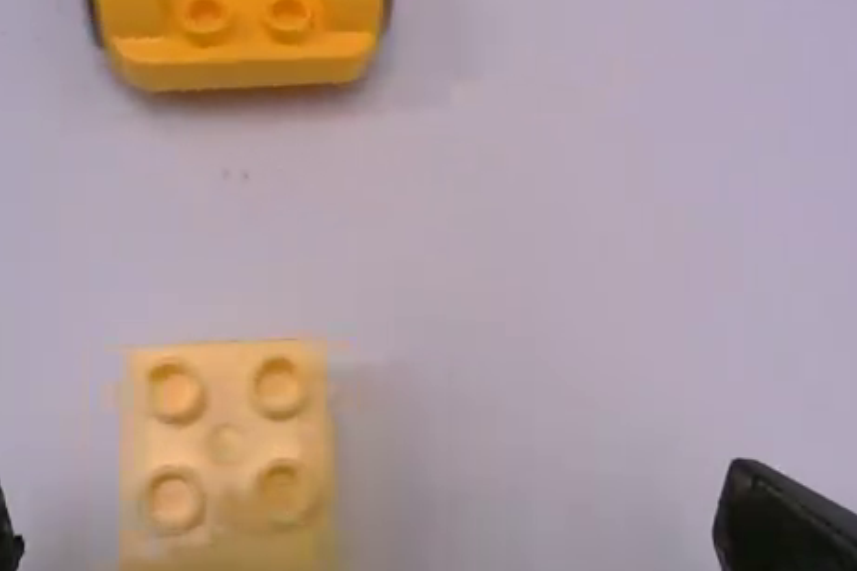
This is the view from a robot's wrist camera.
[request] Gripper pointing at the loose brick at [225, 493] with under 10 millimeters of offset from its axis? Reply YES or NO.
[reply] NO
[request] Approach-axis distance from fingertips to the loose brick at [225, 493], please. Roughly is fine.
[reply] 9 millimeters
